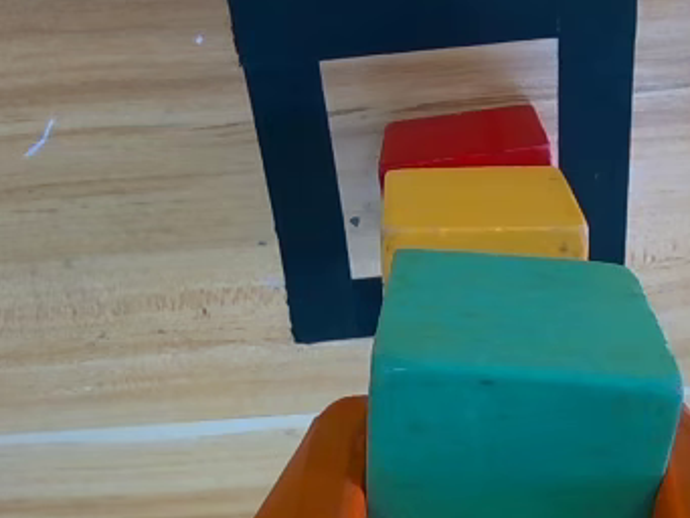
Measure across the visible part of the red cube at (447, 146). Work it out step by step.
Real size ≈ 3.9 cm
Opposite edges: (381, 158), (543, 131)
Size in the image = sqrt((543 - 381)^2 + (158 - 131)^2) = 164 px
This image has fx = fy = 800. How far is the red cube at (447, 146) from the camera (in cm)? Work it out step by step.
Depth = focal length * real size / size in the image = 800 * 3.9 / 164 = 19.0 cm
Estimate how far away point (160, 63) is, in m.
0.21
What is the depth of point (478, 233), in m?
0.14
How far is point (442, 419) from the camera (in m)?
0.10
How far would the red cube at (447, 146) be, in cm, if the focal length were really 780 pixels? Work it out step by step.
Depth = focal length * real size / size in the image = 780 * 3.9 / 164 = 18.5 cm
